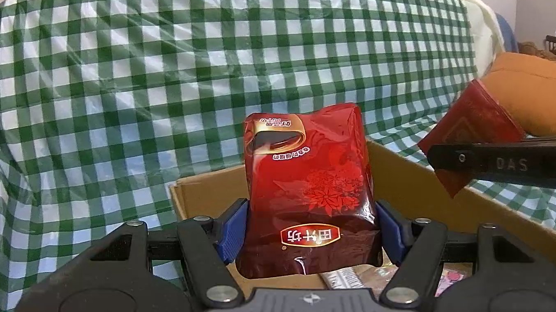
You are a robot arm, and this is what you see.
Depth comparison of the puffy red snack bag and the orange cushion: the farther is the orange cushion.
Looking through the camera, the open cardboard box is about three hundred ninety-three millimetres away.
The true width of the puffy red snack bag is fifty-seven millimetres.
